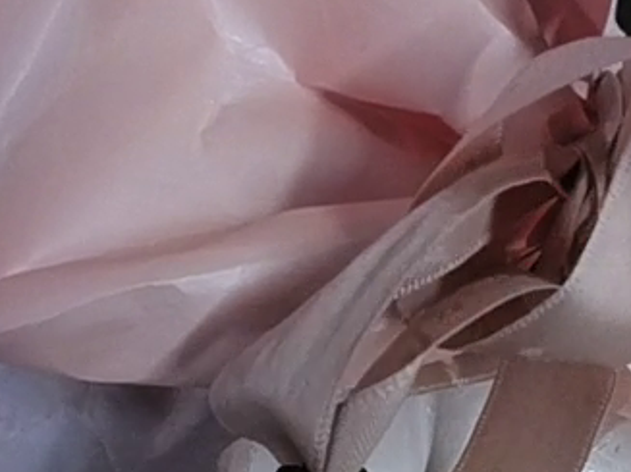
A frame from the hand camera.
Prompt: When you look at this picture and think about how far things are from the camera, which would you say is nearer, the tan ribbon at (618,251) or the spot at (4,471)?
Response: the tan ribbon at (618,251)

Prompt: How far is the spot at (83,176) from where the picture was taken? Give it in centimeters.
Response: ~11.6 centimeters

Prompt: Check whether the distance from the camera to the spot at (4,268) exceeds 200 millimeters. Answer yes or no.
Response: no

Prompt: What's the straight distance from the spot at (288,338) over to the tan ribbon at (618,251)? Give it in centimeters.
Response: ~4.9 centimeters

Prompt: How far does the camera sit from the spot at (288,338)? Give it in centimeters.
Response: ~9.7 centimeters

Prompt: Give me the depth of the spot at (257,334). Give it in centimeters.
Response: ~11.2 centimeters

